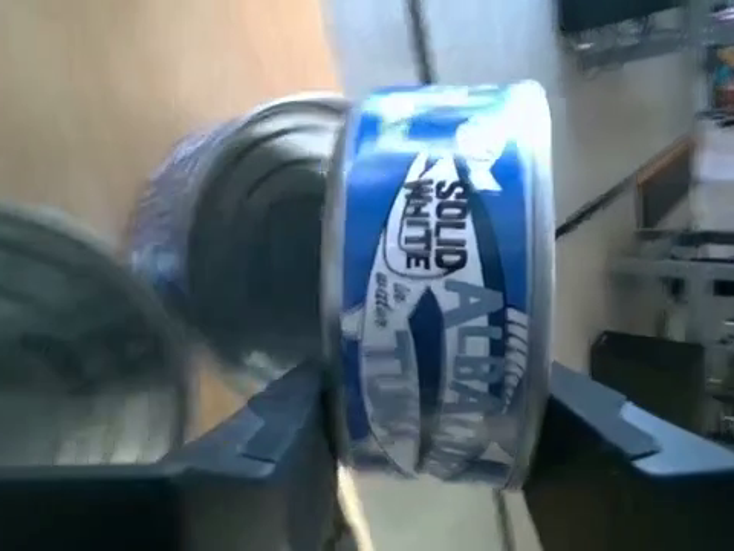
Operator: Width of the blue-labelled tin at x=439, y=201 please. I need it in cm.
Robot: roughly 3.4 cm
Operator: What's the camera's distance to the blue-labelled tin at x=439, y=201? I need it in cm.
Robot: About 7.5 cm from the camera.
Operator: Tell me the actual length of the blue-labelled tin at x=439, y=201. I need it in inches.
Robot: Approximately 2.6 in.
